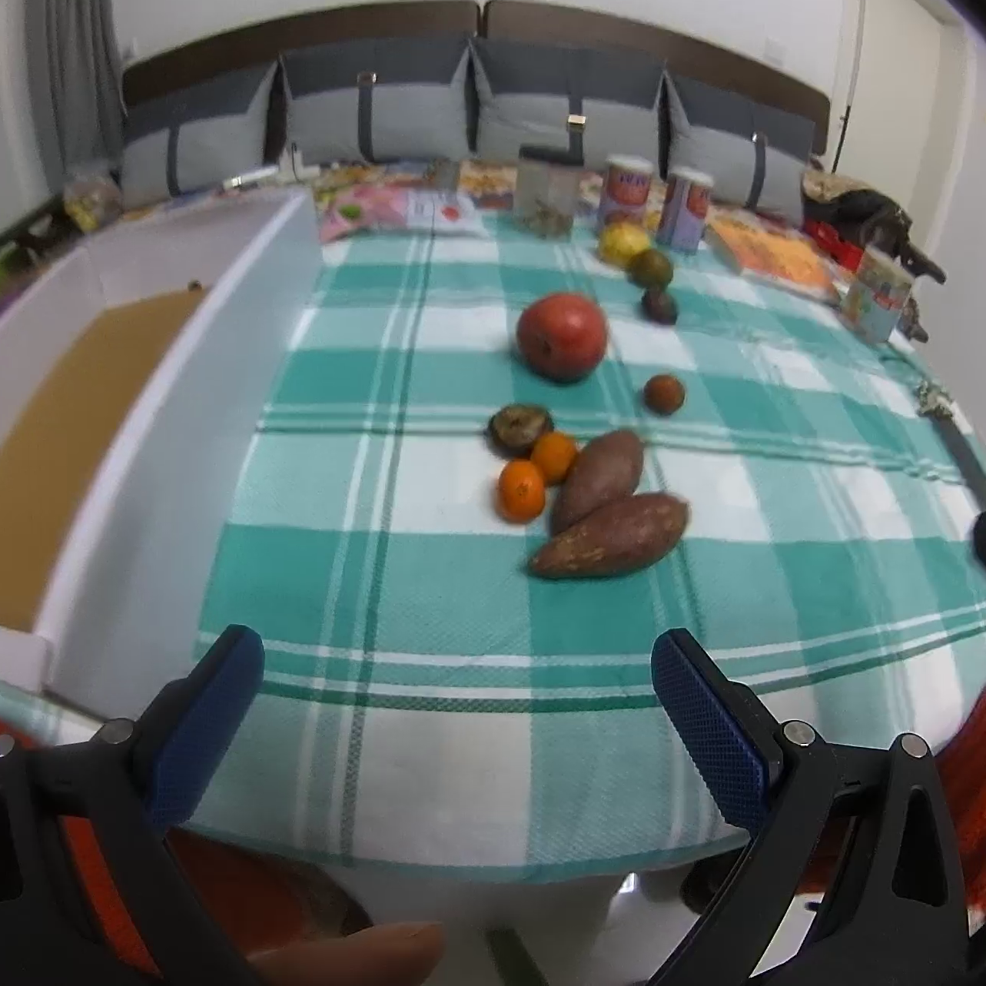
**Question:** Which vertical edge of the picture, right or left, is furthest from the small brown fruit located at x=662, y=390?
**Answer:** Left

**Question:** If you covered the right half of this photo with your hand, would most of the small brown fruit located at x=662, y=390 still be visible?
**Answer:** No

